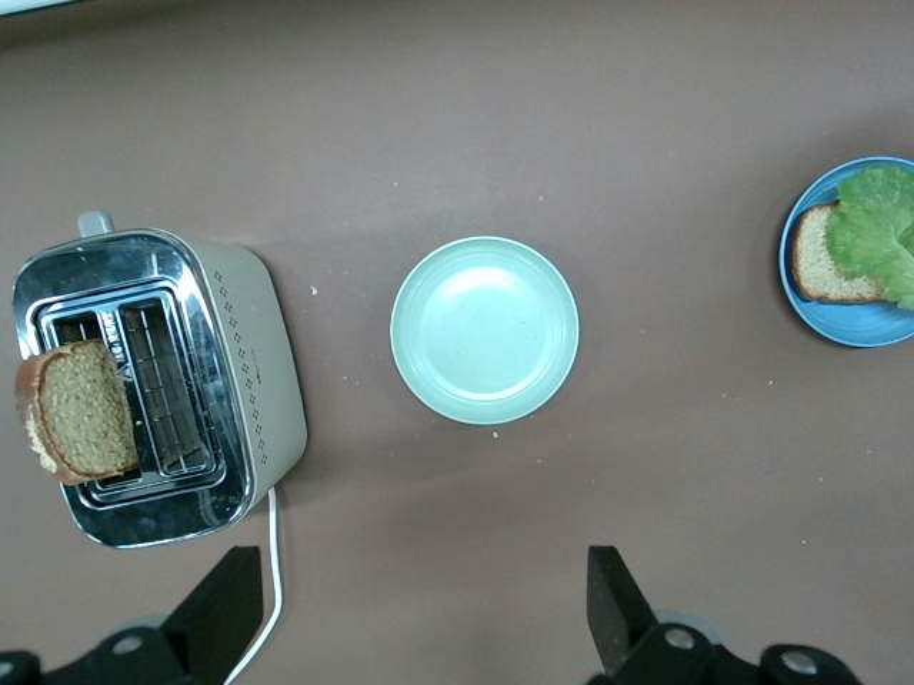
How much more must the gripper move forward for its fingers to be level with the slice @ <72, 400>?
Answer: about 24.0 cm
Left or right: where is the slice @ <72, 400> relative to the jaws?
Answer: left
Is the toaster @ <186, 313> at a distance of less than 68 cm from the tips of the gripper fingers? Write 1 for yes and 0 for no.
Answer: 1
